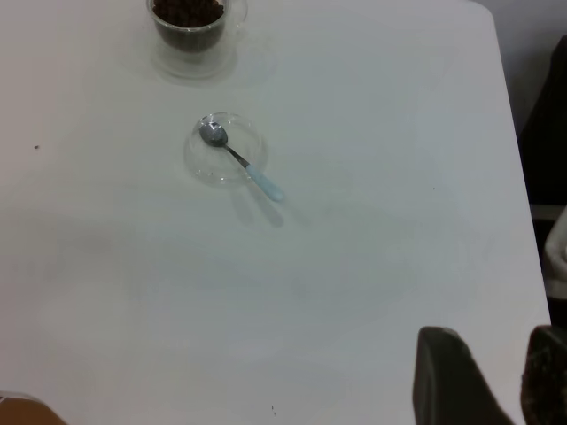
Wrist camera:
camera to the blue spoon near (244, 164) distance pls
The blue spoon near (244, 164) sits about 22.1 inches away.
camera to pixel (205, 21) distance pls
Pixel (205, 21) sits about 22.9 inches away.
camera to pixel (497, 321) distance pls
Pixel (497, 321) sits about 19.6 inches away.
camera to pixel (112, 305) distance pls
Pixel (112, 305) sits about 18.7 inches away.
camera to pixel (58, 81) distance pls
Pixel (58, 81) sits about 23.7 inches away.
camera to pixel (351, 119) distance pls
Pixel (351, 119) sits about 23.9 inches away.
